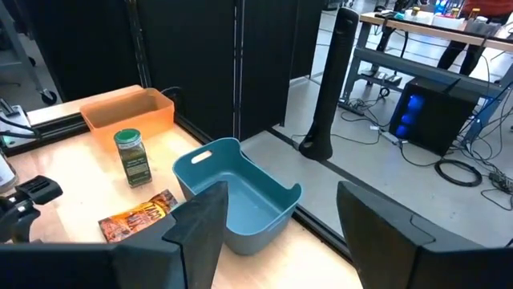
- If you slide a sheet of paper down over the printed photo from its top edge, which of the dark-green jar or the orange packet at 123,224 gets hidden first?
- the dark-green jar
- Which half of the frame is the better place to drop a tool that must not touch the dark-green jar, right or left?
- right
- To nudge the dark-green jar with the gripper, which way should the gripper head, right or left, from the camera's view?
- left
